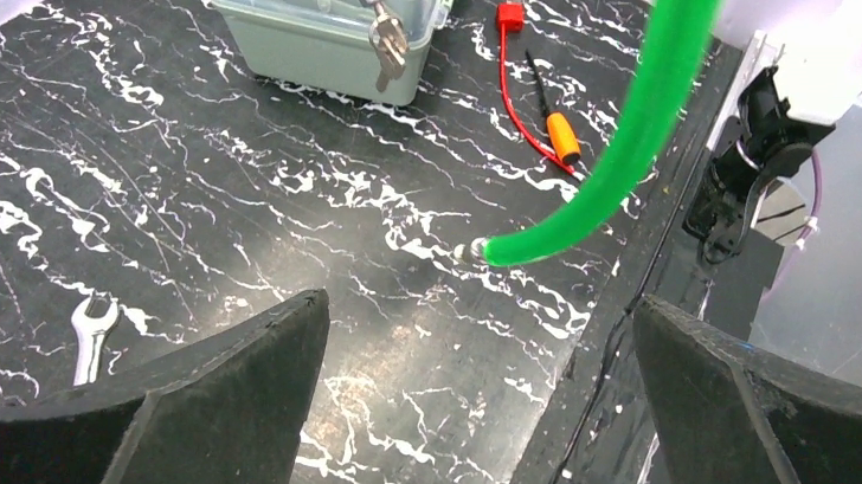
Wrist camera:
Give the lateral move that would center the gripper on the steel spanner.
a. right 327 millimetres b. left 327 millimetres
b
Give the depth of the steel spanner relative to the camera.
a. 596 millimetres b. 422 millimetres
b
